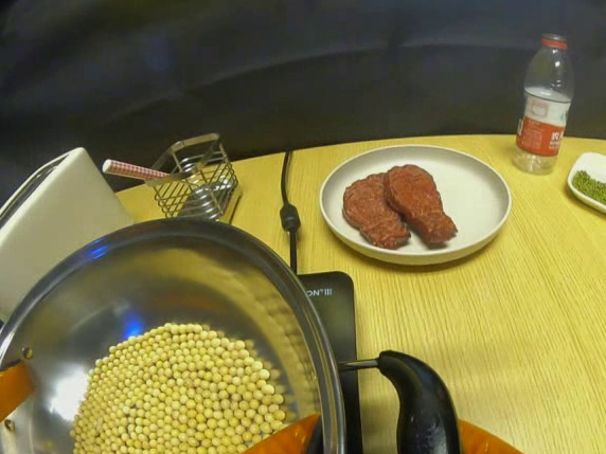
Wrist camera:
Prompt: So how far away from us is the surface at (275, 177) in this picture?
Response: approximately 0.472 m

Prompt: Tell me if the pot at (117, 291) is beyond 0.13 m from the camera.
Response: yes

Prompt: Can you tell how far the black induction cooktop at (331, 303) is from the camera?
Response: approximately 0.262 m

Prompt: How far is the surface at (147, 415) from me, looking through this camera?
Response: approximately 0.179 m

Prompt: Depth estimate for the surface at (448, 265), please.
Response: approximately 0.292 m

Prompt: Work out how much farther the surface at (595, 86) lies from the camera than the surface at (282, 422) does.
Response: approximately 0.206 m

